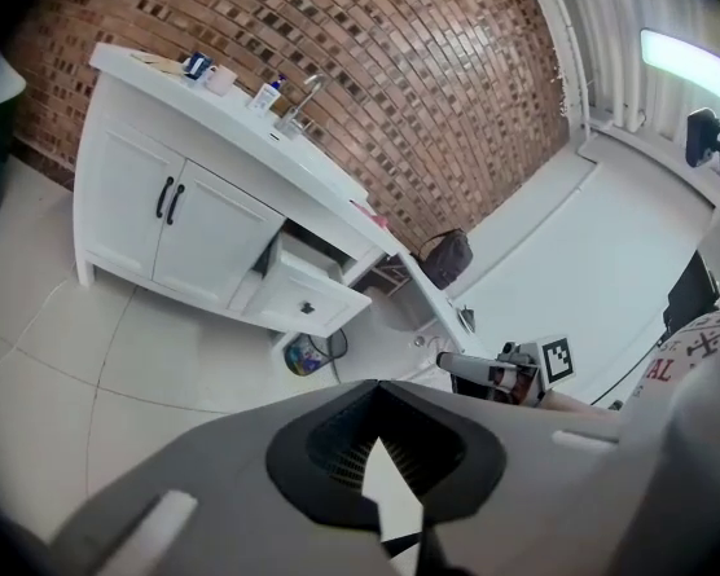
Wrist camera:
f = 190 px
the point at (x=487, y=275) camera distance (m) ... 1.206
direct distance the point at (x=228, y=284)–the point at (x=359, y=295) (m) ... 0.456
Euclidean distance the point at (x=521, y=319) to the point at (x=487, y=275) (m) ... 0.381
the point at (x=450, y=278) → the point at (x=211, y=255) length (m) ... 1.120
the point at (x=228, y=284) depth (from camera) (m) ... 0.612
closer to camera (the point at (x=521, y=319) vs the point at (x=211, y=255)) ... point at (x=211, y=255)
the point at (x=460, y=175) range from camera (m) ... 1.041
lens-to-point at (x=450, y=278) distance (m) ... 1.065
